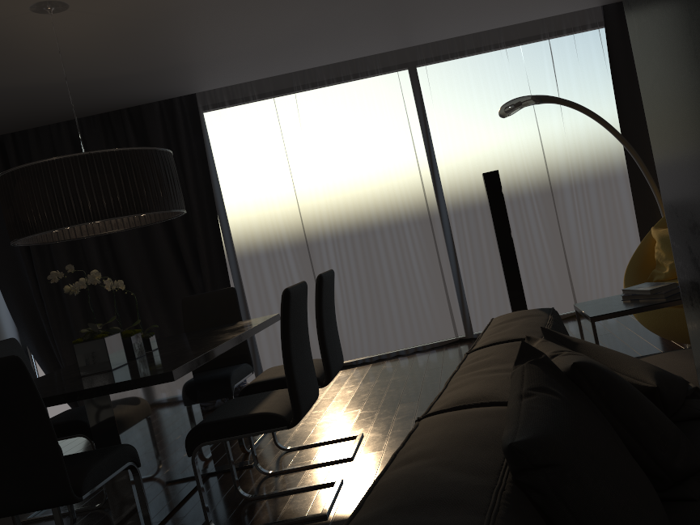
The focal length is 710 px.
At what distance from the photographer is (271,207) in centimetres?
625

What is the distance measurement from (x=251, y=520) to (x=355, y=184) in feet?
11.7

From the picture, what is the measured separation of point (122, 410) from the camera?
327 cm

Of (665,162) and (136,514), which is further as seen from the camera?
(136,514)

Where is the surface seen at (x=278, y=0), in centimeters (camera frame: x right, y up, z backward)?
(-39, 147, -406)

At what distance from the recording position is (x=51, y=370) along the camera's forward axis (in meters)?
6.33

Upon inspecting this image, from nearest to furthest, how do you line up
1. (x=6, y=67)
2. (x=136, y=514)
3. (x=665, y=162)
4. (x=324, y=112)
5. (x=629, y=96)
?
(x=665, y=162)
(x=136, y=514)
(x=6, y=67)
(x=629, y=96)
(x=324, y=112)

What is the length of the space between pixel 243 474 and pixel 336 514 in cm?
103

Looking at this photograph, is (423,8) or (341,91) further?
(341,91)

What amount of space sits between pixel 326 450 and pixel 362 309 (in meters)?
2.39

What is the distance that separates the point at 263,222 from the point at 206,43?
199cm

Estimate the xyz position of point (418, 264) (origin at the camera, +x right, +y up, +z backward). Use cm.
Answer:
(60, -2, -617)

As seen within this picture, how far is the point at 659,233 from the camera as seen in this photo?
14.8ft

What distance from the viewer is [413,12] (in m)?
4.76

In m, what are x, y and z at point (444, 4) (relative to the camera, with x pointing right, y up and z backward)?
(0.63, 1.72, -4.71)

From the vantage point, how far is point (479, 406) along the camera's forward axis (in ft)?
5.25

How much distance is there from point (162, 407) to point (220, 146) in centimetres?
316

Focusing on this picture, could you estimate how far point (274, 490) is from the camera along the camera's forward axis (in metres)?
3.47

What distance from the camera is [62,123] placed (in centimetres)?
609

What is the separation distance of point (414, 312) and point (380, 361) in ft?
1.72

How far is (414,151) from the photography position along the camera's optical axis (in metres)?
6.16

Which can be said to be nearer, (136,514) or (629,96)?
(136,514)

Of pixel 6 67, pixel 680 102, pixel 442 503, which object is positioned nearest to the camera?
pixel 680 102
